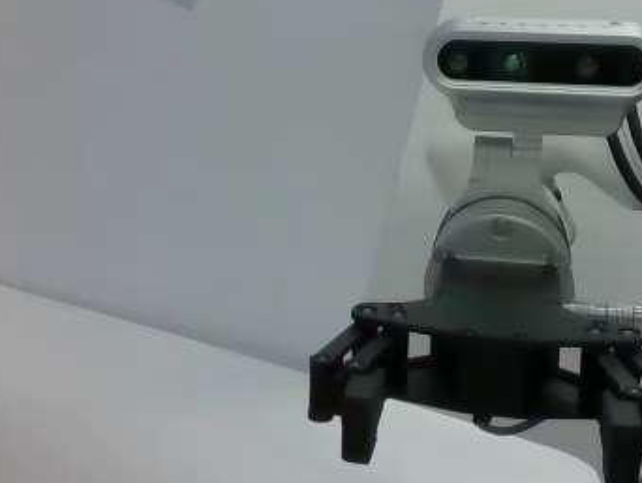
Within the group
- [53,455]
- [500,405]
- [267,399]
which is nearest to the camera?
[500,405]

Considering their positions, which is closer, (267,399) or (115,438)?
(115,438)

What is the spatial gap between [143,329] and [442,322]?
1.663 feet

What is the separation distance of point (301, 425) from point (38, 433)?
19.4 centimetres

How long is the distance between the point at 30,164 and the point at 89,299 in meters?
0.12

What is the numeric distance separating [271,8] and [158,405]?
326mm

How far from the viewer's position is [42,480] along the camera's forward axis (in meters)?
0.60

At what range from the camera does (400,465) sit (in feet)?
2.48

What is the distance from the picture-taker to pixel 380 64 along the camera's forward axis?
2.904 ft

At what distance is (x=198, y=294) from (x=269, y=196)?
0.10 metres

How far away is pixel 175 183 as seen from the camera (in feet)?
3.00

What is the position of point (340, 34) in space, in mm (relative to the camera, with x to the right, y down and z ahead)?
(15, -162, 885)

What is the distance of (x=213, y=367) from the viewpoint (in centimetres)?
86.1

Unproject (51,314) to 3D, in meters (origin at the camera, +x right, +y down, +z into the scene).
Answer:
(-0.208, 0.056, 0.886)

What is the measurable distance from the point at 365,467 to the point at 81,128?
36.9cm

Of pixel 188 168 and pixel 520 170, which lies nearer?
pixel 520 170

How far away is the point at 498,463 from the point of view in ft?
2.66

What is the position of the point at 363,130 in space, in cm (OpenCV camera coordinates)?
(3.3, -8.7, 89.3)

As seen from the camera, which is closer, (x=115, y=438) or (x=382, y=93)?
(x=115, y=438)

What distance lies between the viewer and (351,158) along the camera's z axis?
89.7 cm

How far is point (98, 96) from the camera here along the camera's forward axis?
2.995 ft

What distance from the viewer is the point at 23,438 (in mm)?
646

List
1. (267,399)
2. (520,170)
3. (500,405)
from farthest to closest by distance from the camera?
1. (267,399)
2. (520,170)
3. (500,405)
